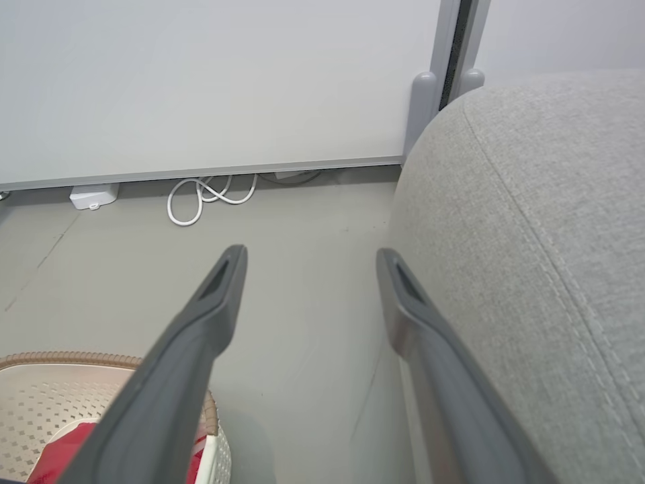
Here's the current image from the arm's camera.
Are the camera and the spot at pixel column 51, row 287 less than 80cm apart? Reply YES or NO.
YES
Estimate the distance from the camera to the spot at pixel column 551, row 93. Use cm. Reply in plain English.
It's roughly 24.1cm from the lens.
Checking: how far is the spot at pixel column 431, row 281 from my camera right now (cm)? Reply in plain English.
Roughly 23.6cm.
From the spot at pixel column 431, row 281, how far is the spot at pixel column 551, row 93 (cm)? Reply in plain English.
16.7cm or so.
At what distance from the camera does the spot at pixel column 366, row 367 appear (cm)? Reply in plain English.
About 45.9cm.
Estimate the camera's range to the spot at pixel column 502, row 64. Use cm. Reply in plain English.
I'd estimate 53.5cm.
